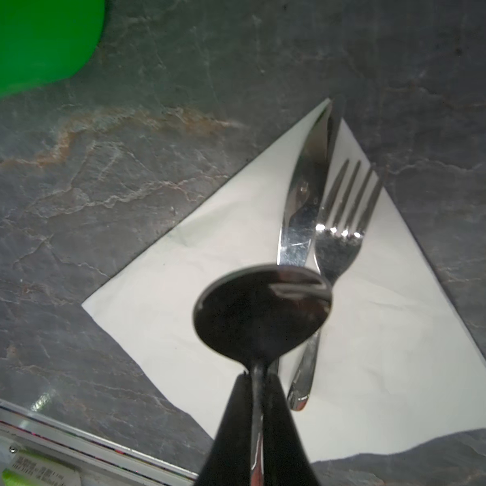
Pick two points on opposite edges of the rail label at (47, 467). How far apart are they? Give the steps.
True size ≈ 7.0 cm
Edges: (5, 467), (73, 467)
Size in the image = 73 - 5 = 68 px
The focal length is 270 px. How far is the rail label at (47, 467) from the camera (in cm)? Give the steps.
Depth = focal length · true size / size in the image = 270 · 7.0 / 68 = 27.8 cm
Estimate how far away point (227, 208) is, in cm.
14.0
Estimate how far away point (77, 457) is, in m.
0.30
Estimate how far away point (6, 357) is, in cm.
24.5
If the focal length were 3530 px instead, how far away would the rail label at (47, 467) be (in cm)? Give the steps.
Depth = focal length · true size / size in the image = 3530 · 7.0 / 68 = 363.4 cm
